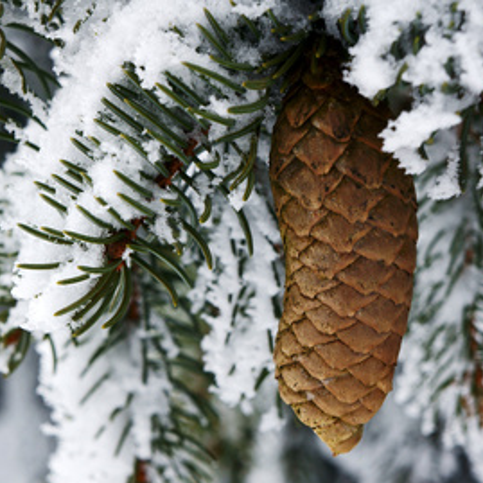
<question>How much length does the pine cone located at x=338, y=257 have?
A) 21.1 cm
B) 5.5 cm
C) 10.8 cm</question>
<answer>C) 10.8 cm</answer>
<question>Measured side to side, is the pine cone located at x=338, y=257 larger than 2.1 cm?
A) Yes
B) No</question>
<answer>A) Yes</answer>
